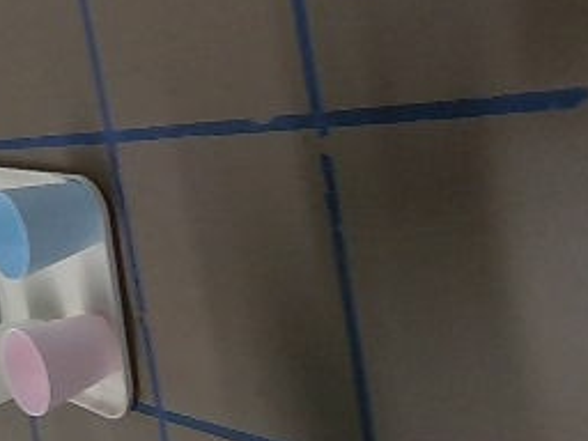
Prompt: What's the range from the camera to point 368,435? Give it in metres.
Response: 0.718 m

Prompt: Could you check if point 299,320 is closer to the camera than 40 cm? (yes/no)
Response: No

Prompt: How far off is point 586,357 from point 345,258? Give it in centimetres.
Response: 16.6 cm

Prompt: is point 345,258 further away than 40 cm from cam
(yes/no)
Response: Yes

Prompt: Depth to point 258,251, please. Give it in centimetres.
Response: 75.3 cm

